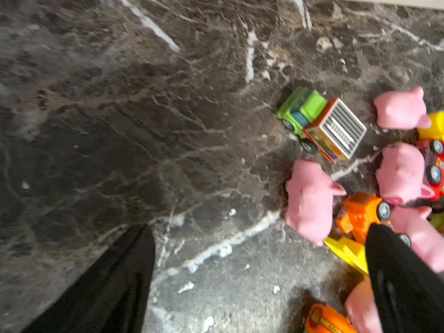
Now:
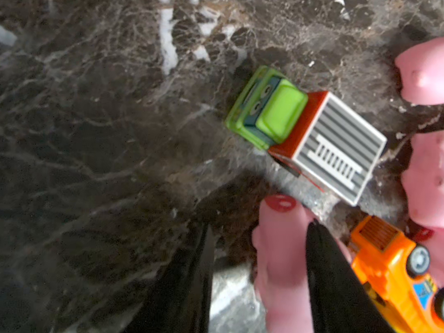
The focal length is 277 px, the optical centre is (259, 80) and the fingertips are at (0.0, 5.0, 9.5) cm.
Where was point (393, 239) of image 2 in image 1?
[368, 197]
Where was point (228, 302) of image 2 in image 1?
[267, 226]
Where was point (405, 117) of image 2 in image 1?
[379, 137]
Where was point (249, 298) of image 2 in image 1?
[279, 227]
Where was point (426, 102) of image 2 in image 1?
[390, 126]
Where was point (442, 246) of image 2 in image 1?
[399, 214]
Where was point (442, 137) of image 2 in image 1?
[399, 145]
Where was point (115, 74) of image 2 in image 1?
[222, 76]
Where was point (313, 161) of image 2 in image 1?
[329, 130]
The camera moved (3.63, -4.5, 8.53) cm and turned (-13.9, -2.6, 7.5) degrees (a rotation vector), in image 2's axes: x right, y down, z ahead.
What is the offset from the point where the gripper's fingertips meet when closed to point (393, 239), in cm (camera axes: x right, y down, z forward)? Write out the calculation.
Match in image 1: (368, 197)
Lens distortion: small
With the camera's turn undone = (368, 197) rotated by (13.9, 2.6, -7.5) degrees = (385, 111)
Shift in y = 111 - 239 = -128 px
Pixels from centre = 111 - 80 = 31 px
Depth = (focal length × move down - pixels from centre × move ahead) / shift = (277 × (-4.5) - 31 × 8.53) / (-128) = (-1246.5 - 264.43) / (-128) = -1510.93 / (-128) = 11.8 cm
Right of the camera ≈ 5.7 cm
Down from the camera ≈ 6.4 cm
Offset = (right, down, depth) - fingertips = (5.7, 6.4, 11.8) - (0.0, 5.0, 9.5) = (5.7, 1.4, 2.3) cm
Between the fingers? no
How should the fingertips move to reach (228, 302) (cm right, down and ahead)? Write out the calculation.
Match in image 1: (267, 226)
Lens distortion: small
With the camera's turn undone = (267, 226) rotated by (13.9, 2.6, -7.5) degrees = (292, 146)
Shift in y = 146 - 302 = -156 px
Pixels from centre = 146 - 80 = 66 px
Depth = (focal length × move down - pixels from centre × move ahead) / shift = (277 × (-4.5) - 66 × 8.53) / (-156) = (-1246.5 - 562.98) / (-156) = -1809.48 / (-156) = 11.6 cm
Right of the camera ≈ -1.3 cm
Down from the camera ≈ 8.8 cm
Offset = (right, down, depth) - fingertips = (-1.3, 8.8, 11.6) - (0.0, 5.0, 9.5) = (-1.3, 3.8, 2.1) cm
Between the fingers? no
